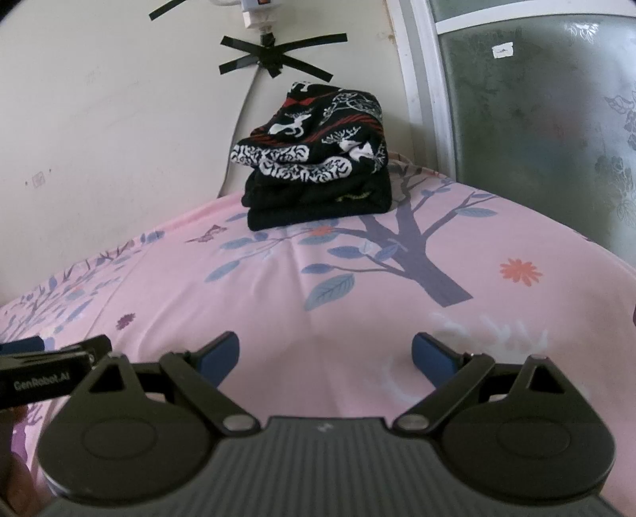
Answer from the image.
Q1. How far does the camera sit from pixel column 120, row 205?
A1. The depth is 42.2 cm.

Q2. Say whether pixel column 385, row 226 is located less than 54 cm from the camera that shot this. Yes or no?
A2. yes

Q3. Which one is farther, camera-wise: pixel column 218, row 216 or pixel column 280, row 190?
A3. Pixel column 218, row 216 lies farther out.

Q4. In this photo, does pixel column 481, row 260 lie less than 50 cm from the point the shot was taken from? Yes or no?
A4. yes

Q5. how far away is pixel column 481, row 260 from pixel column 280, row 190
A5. I'd say 22.1 cm.

